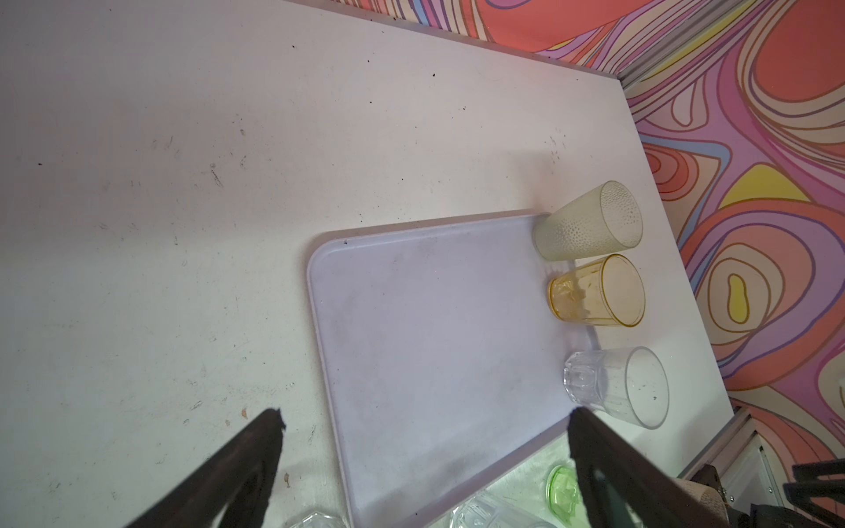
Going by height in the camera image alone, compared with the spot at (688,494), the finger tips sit higher.
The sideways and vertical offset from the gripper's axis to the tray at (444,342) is 2.6 cm right and 14.2 cm down.
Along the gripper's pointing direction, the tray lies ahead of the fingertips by 20.0 cm.
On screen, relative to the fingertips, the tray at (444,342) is higher.
